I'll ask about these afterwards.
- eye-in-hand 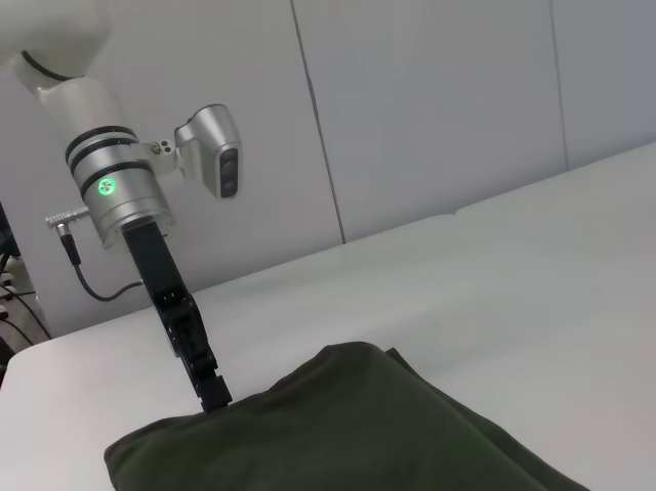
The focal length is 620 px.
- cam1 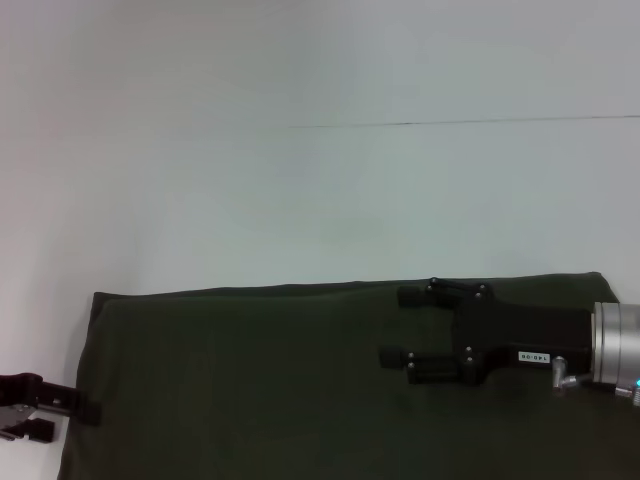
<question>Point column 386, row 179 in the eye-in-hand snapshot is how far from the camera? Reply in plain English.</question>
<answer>Point column 386, row 179 in the eye-in-hand snapshot sits about 892 millimetres away.</answer>
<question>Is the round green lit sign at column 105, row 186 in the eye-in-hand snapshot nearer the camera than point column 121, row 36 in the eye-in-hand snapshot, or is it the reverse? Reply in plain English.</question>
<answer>That would be the round green lit sign at column 105, row 186 in the eye-in-hand snapshot.</answer>
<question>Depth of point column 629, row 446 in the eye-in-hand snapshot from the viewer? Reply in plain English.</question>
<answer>The depth is 348 millimetres.</answer>
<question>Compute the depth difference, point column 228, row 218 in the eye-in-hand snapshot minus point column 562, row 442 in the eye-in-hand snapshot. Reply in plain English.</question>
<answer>Close to 468 millimetres.</answer>
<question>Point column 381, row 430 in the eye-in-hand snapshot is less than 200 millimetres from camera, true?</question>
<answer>Nope.</answer>
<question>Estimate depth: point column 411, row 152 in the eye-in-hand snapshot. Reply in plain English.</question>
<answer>Approximately 894 millimetres.</answer>
